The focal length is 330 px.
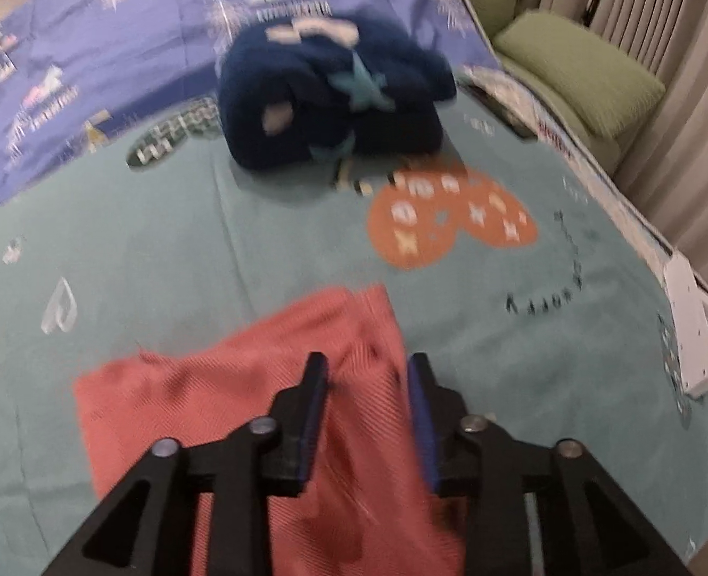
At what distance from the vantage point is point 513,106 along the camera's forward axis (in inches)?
18.55

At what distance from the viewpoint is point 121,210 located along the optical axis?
23.2cm

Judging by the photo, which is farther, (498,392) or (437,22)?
(437,22)

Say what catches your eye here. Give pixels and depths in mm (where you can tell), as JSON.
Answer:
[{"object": "red cloth", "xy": [252, 404], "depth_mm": 143}, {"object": "purple sheet", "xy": [114, 40]}, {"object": "teal bedspread", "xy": [221, 243], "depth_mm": 217}]

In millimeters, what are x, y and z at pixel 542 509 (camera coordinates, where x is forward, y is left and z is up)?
(60, -49, -58)

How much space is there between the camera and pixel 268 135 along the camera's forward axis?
23.6cm

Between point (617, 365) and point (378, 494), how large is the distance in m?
0.230

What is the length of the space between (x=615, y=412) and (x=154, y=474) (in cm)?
28.5

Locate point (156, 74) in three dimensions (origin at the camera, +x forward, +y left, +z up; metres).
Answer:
(0.427, 0.374, 0.392)

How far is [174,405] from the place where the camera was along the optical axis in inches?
5.50

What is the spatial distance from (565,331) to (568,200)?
0.199 meters

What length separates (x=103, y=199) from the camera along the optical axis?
0.240 meters

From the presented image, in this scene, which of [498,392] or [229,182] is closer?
[498,392]

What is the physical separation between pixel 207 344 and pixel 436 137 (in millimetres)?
256

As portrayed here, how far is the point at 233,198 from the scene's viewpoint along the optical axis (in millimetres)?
238

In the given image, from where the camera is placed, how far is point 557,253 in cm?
26.6

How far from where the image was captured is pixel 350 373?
0.152m
